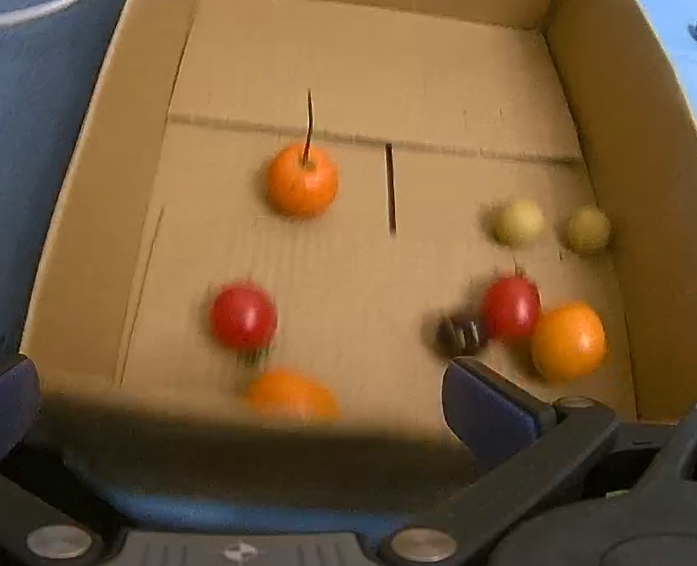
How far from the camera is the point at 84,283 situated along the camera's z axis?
0.733 ft

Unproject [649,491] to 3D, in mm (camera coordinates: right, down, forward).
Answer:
(40, 28, 72)

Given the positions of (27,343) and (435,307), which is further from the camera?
(435,307)

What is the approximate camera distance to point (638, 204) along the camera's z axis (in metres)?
0.322

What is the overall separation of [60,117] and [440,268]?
210mm

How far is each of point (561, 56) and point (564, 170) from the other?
0.098 m

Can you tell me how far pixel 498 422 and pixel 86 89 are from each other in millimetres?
259

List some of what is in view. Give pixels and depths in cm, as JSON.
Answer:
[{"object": "cardboard box", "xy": [87, 172], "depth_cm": 22.0}]

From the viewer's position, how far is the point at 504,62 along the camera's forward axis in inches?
16.41

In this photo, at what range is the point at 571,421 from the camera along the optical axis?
0.318 ft

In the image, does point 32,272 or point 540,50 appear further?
point 540,50

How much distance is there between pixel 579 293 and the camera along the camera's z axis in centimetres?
33.6

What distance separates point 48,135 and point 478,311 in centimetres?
23.2

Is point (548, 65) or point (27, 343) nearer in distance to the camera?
point (27, 343)

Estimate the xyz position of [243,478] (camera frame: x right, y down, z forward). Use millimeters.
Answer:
(-37, 74, 223)

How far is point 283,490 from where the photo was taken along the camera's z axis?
23.2 cm

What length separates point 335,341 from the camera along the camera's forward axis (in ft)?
1.002

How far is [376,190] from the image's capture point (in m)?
0.352
